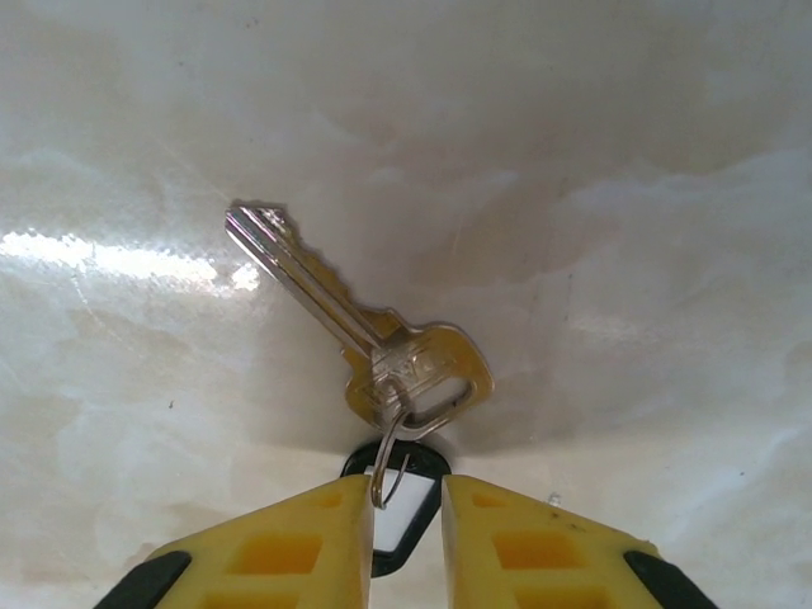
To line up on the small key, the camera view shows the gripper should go up.
